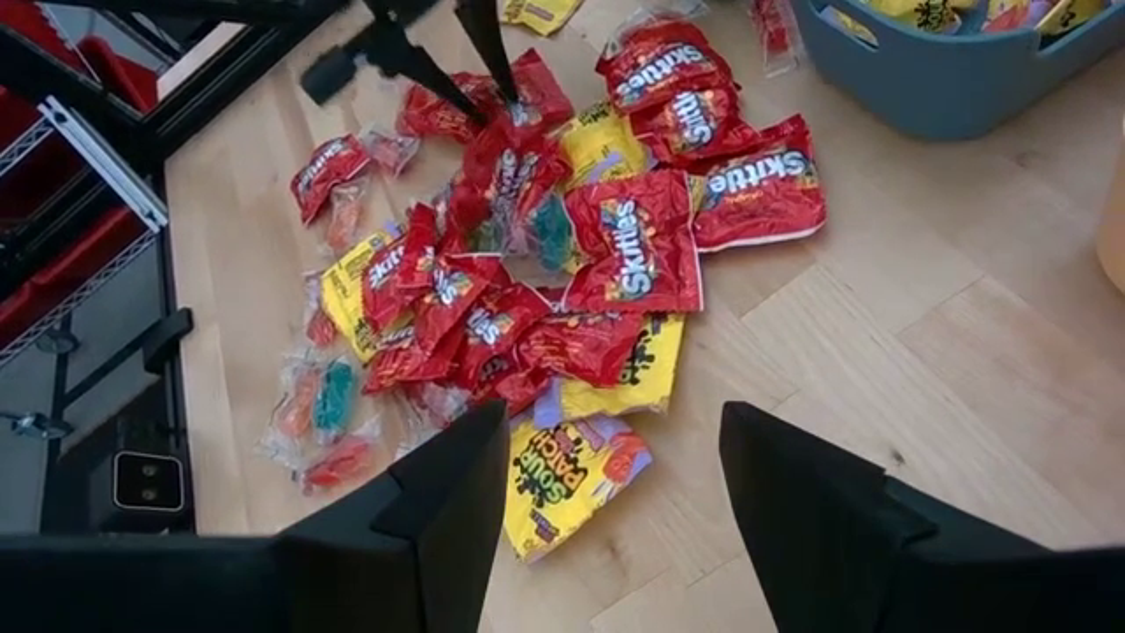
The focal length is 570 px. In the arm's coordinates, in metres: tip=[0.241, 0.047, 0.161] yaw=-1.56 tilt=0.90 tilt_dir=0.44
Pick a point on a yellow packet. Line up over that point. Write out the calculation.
Yellow packet: at (584, 458)
Spot straight below the gripper: (771, 513)
Error right in the picture: about -0.080 m
Error up in the picture: about 0.028 m
Picture right, in the arm's axes = (cos(yaw), sin(yaw)) = (cos(-1.56), sin(-1.56)) = (0.011, -1.000)
Picture up, in the arm's axes = (-sin(yaw), cos(yaw)) = (1.000, 0.011)
Move = error right * picture right + error up * picture up = -0.080 * (0.011, -1.000) + 0.028 * (1.000, 0.011) = (0.027, 0.080) m
Target = tip + move = (0.241, 0.047) + (0.027, 0.080) = (0.268, 0.127) m
Distance to move = sqrt(0.027^2 + 0.080^2) = 0.084 m
Lined up before moving (within 0.02 m)? 0.084 >= 0.02, so no
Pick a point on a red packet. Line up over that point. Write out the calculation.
Red packet: at (763, 208)
Spot straight below the gripper: (771, 513)
Error right in the picture: about 0.019 m
Error up in the picture: about 0.148 m
Picture right, in the arm's axes = (cos(yaw), sin(yaw)) = (cos(-1.56), sin(-1.56)) = (0.011, -1.000)
Picture up, in the arm's axes = (-sin(yaw), cos(yaw)) = (1.000, 0.011)
Move = error right * picture right + error up * picture up = 0.019 * (0.011, -1.000) + 0.148 * (1.000, 0.011) = (0.148, -0.017) m
Target = tip + move = (0.241, 0.047) + (0.148, -0.017) = (0.389, 0.030) m
Distance to move = sqrt(0.148^2 + (-0.017)^2) = 0.149 m
Lined up before moving (within 0.02 m)? 0.149 >= 0.02, so no
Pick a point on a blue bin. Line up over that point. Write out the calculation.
Blue bin: at (943, 85)
Spot straight below the gripper: (771, 513)
Error right in the picture: about 0.101 m
Error up in the picture: about 0.161 m
Picture right, in the arm's axes = (cos(yaw), sin(yaw)) = (cos(-1.56), sin(-1.56)) = (0.011, -1.000)
Picture up, in the arm's axes = (-sin(yaw), cos(yaw)) = (1.000, 0.011)
Move = error right * picture right + error up * picture up = 0.101 * (0.011, -1.000) + 0.161 * (1.000, 0.011) = (0.162, -0.099) m
Target = tip + move = (0.241, 0.047) + (0.162, -0.099) = (0.403, -0.052) m
Distance to move = sqrt(0.162^2 + (-0.099)^2) = 0.190 m
Lined up before moving (within 0.02 m)? 0.190 >= 0.02, so no
